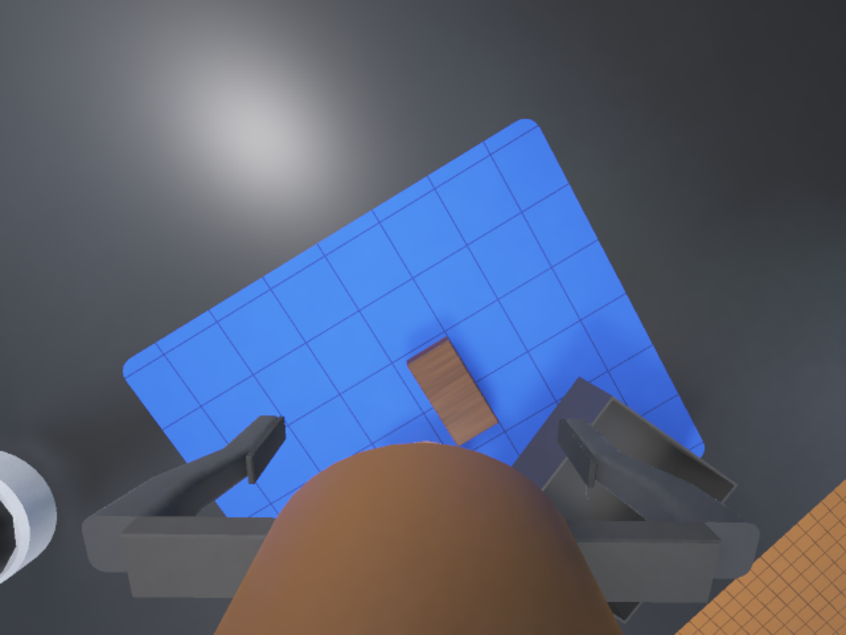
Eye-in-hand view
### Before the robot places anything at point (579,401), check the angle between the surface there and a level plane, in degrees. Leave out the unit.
90

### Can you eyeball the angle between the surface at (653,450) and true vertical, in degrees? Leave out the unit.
90

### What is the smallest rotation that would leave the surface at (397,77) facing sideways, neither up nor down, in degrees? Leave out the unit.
90

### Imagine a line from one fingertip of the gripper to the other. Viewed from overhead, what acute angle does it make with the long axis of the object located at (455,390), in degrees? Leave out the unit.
58

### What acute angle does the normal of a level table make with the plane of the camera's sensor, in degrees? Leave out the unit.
83

